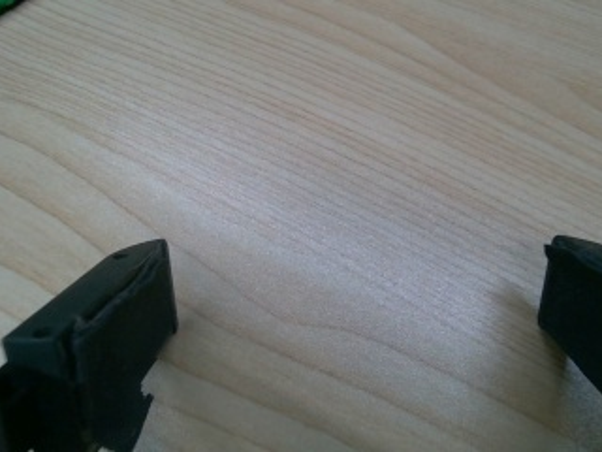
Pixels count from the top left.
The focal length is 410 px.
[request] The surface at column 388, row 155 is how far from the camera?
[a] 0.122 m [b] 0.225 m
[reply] [a] 0.122 m
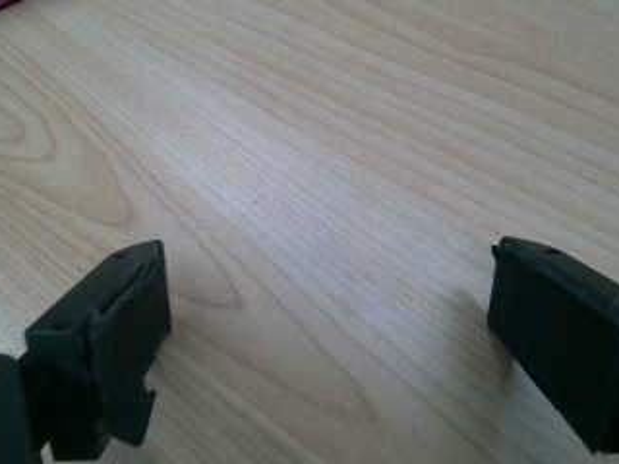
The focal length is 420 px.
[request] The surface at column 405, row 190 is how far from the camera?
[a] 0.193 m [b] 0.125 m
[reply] [b] 0.125 m
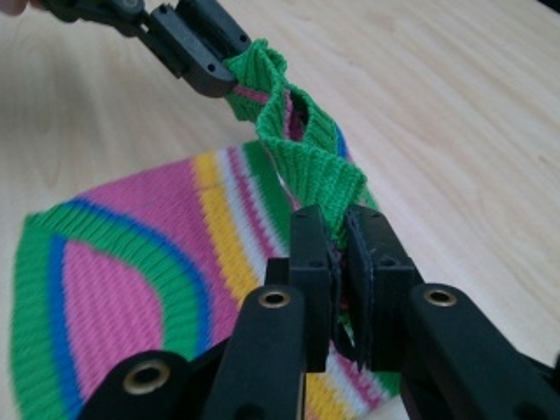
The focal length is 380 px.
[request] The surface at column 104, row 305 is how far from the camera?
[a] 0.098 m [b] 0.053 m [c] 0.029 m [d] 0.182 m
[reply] [d] 0.182 m
